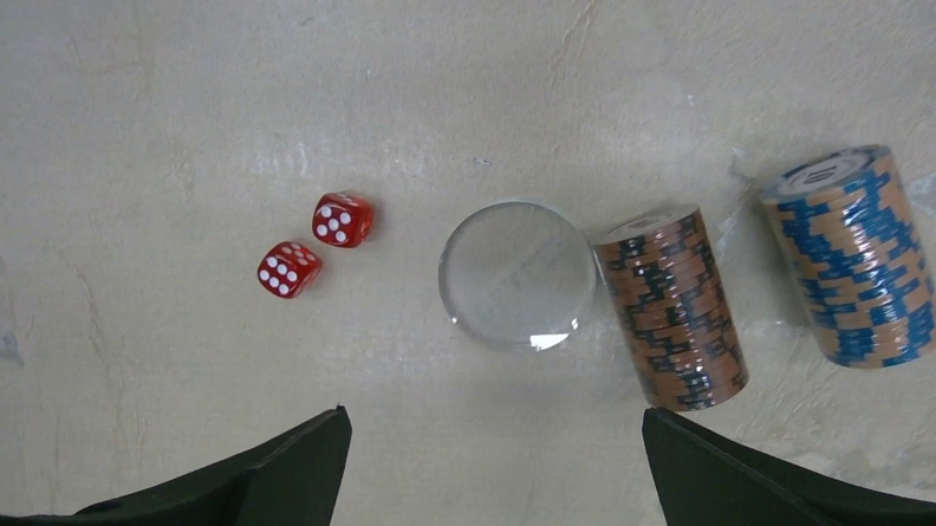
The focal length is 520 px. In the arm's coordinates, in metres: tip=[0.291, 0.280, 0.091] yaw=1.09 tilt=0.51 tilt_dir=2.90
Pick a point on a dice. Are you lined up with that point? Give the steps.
Dice: pixel (343, 212)
Going straight down, the gripper lands at: (519, 332)
Gap right in the image ≈ -0.065 m
Gap up in the image ≈ 0.052 m
Image right, in the arm's axes = (cos(yaw), sin(yaw)) = (cos(1.09), sin(1.09)) = (0.462, 0.887)
Image up, in the arm's axes = (-sin(yaw), cos(yaw)) = (-0.887, 0.462)
Move = gap right × image right + gap up × image up = -0.065 × (0.462, 0.887) + 0.052 × (-0.887, 0.462) = (-0.076, -0.034) m
Target = tip + move = (0.291, 0.280) + (-0.076, -0.034) = (0.215, 0.246) m
Length of the move = √((-0.076)² + (-0.034)²) = 0.083 m
Lined up (within 0.02 m)? 0.083 ≥ 0.02, so no
